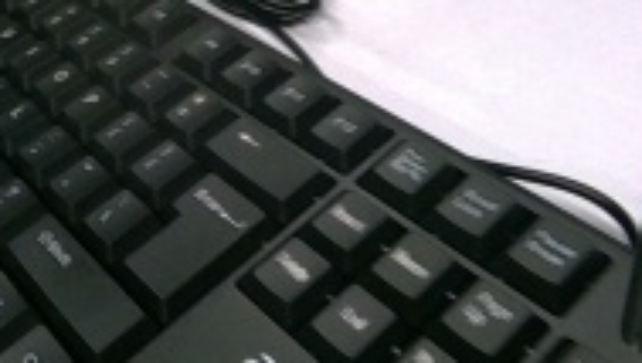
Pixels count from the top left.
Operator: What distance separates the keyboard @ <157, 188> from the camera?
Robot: 19.2 centimetres
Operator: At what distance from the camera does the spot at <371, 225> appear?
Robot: 17.8 centimetres
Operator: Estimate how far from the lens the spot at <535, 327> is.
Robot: 16.0 centimetres
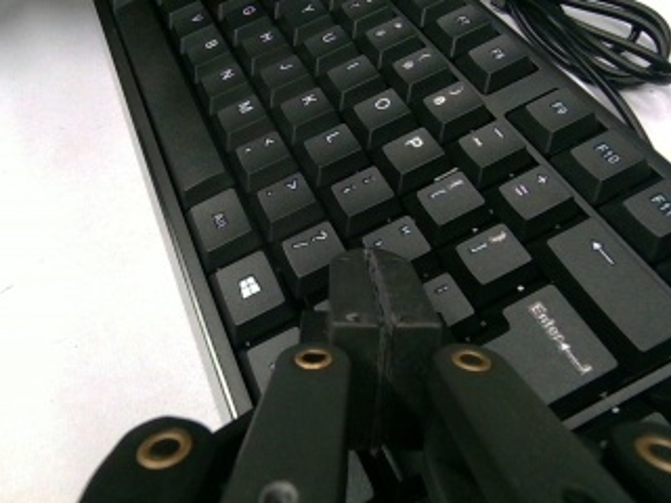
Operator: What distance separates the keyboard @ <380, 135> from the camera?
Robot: 13.7 centimetres
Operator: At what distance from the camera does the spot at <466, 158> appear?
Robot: 12.8 centimetres
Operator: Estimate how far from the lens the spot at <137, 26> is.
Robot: 18.3 centimetres
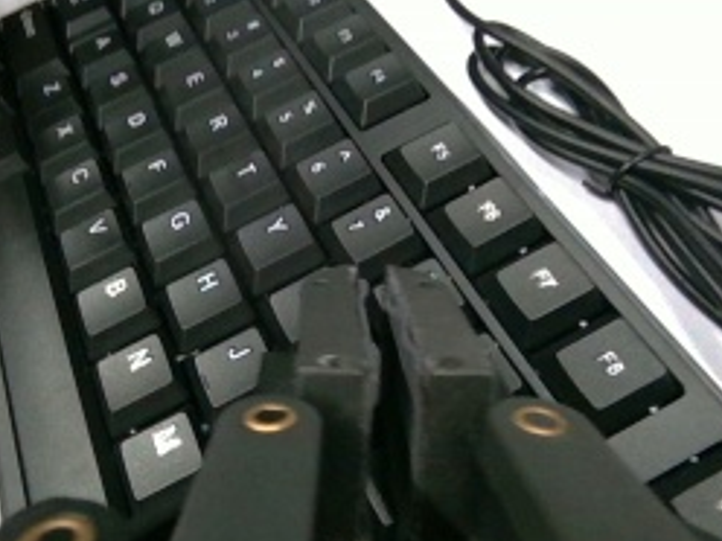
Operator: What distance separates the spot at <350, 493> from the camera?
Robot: 7.1 centimetres
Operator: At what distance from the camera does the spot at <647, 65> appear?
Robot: 18.0 centimetres
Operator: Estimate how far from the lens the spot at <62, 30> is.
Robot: 19.1 centimetres
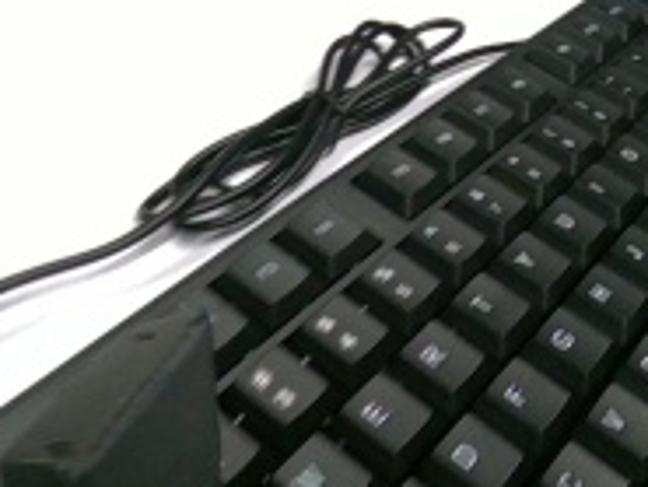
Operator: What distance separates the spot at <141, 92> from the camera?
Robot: 24.8 centimetres
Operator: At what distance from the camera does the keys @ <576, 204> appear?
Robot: 19.3 centimetres
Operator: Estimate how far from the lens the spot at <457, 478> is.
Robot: 13.9 centimetres
